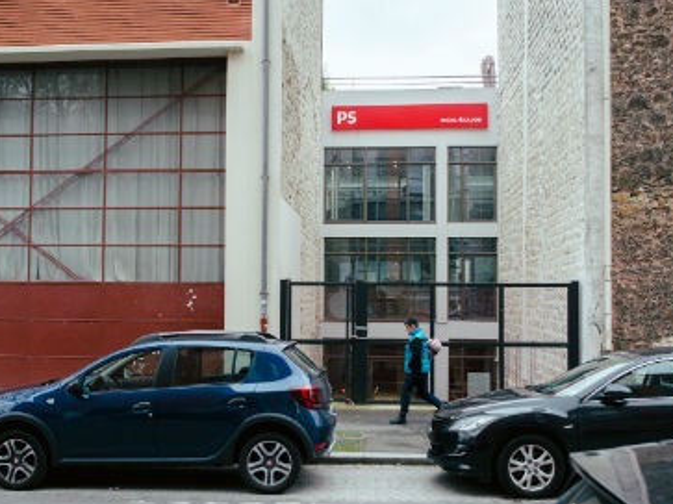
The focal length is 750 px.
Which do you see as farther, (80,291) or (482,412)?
(80,291)

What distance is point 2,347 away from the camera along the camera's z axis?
45.7 feet

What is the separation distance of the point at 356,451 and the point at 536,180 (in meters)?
10.9

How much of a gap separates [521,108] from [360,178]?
8289 millimetres

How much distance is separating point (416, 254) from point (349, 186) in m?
3.60

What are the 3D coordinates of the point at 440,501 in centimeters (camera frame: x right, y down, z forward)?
(106, 257, 769)

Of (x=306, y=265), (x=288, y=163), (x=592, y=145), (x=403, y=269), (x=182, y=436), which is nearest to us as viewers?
(x=182, y=436)

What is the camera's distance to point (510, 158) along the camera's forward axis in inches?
917

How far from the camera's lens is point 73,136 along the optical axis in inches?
560

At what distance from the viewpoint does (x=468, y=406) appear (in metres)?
8.23

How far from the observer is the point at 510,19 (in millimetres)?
21485

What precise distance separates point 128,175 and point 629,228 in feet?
29.8

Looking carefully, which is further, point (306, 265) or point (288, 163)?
point (306, 265)

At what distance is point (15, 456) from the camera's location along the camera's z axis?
777 cm

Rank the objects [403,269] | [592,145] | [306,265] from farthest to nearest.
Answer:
[403,269] > [306,265] > [592,145]

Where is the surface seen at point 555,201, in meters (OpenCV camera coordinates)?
(4.62, -1.07, 16.03)

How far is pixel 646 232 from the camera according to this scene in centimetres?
1278

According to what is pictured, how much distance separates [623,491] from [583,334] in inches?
460

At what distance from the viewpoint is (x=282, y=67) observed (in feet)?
47.2

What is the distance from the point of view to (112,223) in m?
14.1

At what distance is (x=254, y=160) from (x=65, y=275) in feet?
14.0

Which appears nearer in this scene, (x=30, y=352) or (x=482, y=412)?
(x=482, y=412)

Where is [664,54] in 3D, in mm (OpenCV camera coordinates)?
(5548, -3342, 12938)
